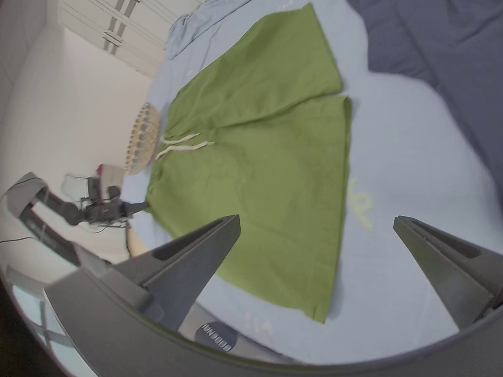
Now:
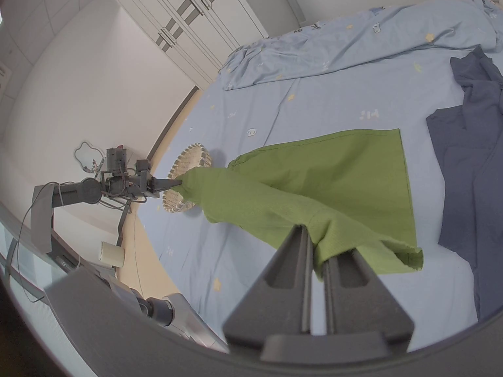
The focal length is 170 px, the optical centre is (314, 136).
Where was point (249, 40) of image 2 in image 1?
[188, 10]
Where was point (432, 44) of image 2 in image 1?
out of view
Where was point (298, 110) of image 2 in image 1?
[225, 35]
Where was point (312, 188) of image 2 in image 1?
[227, 74]
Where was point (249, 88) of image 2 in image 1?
[188, 46]
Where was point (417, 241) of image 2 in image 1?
[340, 73]
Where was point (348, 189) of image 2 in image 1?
[262, 62]
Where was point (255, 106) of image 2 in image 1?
[193, 54]
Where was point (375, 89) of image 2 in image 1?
out of view
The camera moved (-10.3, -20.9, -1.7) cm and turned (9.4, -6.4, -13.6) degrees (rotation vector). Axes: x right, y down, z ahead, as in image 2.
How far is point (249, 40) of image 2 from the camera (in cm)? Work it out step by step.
Same point in image 1: (188, 10)
Lens distortion: too large to triangulate
Depth by eye ≈ 122.6 cm
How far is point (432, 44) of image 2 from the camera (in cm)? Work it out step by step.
Same point in image 1: out of view, so can't triangulate
Depth by eye ≈ 45.8 cm
